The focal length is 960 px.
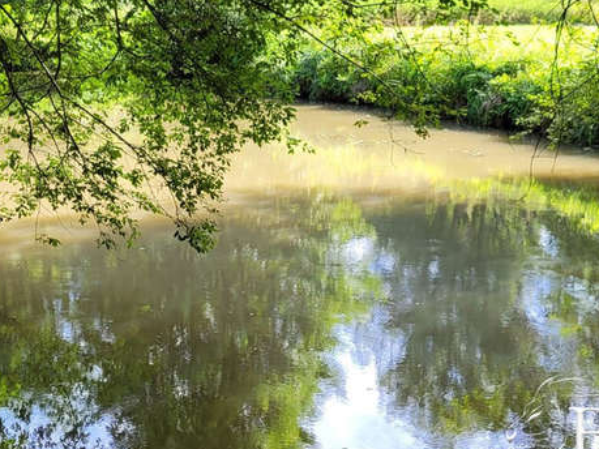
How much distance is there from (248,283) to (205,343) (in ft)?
4.97

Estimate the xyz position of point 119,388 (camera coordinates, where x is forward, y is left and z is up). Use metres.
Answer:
(5.50, 1.04, -0.96)

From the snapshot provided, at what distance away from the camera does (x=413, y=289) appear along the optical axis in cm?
765

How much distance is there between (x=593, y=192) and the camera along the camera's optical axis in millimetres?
11738

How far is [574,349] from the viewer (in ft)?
20.6

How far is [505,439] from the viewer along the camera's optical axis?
496 cm

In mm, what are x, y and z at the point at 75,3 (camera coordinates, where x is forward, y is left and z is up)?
(4243, 1012, 1006)

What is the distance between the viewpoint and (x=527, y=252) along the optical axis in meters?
8.89

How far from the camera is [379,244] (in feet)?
30.0

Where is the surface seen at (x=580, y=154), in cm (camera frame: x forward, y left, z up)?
(1456, -389, 99)

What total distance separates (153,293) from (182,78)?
312 cm

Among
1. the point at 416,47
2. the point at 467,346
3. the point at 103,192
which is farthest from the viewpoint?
the point at 467,346

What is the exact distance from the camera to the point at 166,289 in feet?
24.7

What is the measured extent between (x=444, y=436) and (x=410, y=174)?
839 cm

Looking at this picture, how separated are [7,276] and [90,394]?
2827 millimetres

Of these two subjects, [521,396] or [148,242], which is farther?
[148,242]

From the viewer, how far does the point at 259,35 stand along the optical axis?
470 cm

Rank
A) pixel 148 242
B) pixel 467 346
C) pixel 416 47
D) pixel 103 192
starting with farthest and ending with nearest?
pixel 148 242, pixel 467 346, pixel 416 47, pixel 103 192

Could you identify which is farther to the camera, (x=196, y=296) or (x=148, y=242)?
(x=148, y=242)

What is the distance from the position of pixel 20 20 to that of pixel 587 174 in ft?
31.9

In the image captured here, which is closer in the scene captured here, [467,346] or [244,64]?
[244,64]

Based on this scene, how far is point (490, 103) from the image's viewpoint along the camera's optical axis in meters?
16.4

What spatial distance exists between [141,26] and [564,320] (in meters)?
3.76
